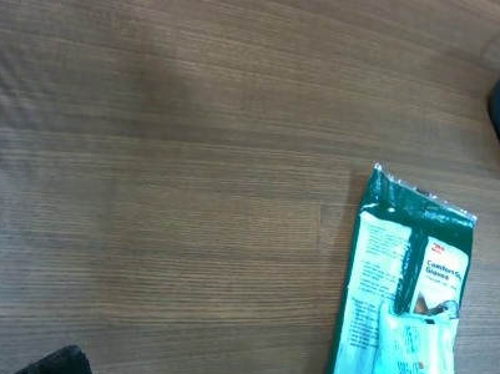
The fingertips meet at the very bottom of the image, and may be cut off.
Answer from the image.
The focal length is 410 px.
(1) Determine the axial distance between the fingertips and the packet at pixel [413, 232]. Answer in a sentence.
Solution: Depth-wise, along the approach, the packet at pixel [413, 232] lies in front of the fingers by 10.2 inches.
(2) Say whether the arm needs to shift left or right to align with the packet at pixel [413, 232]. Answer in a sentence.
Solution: Aligning the TCP with the packet at pixel [413, 232] requires a shift to the right.
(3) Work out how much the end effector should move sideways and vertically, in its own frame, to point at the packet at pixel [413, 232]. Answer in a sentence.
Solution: In the end effector's frame, pointing the fingers straight at the packet at pixel [413, 232] calls for a shift of 4.0 inches to the right and 3.8 inches down.
